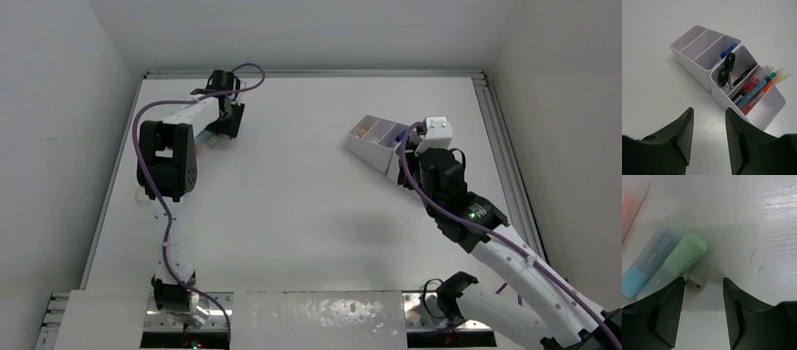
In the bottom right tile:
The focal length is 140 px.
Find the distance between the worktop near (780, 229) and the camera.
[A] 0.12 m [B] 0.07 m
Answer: [A] 0.12 m
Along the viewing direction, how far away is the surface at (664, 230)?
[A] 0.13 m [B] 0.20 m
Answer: [A] 0.13 m
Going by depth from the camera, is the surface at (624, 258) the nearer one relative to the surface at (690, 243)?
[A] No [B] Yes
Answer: [A] No
